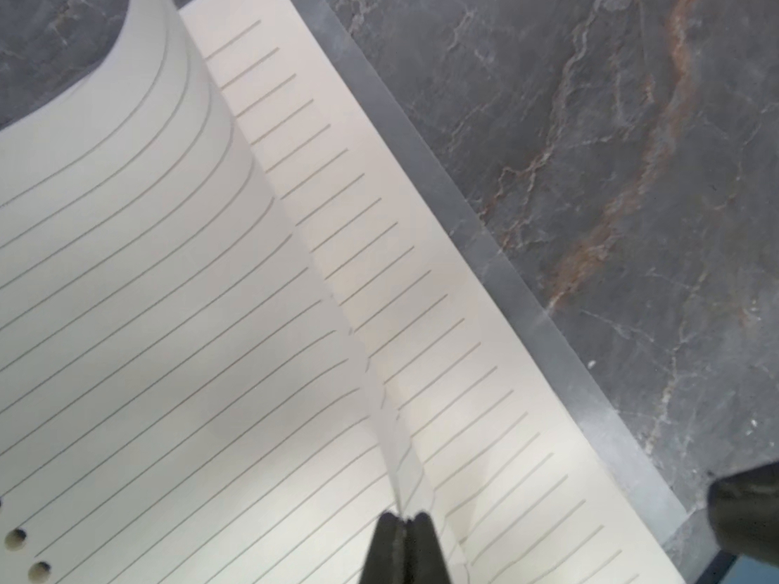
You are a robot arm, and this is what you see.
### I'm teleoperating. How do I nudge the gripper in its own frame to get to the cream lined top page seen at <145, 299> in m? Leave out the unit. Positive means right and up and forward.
[-0.070, +0.022, +0.047]

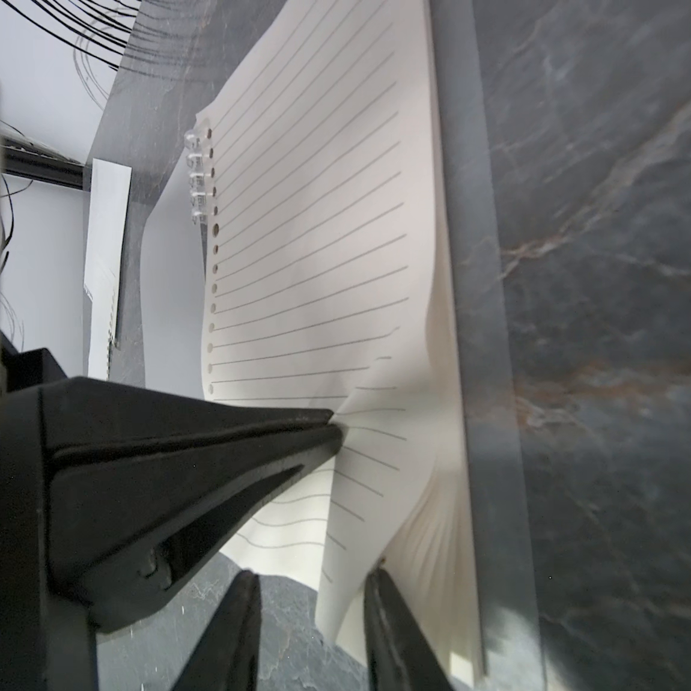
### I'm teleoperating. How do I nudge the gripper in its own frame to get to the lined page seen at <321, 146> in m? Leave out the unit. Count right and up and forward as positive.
[+0.002, +0.087, +0.096]

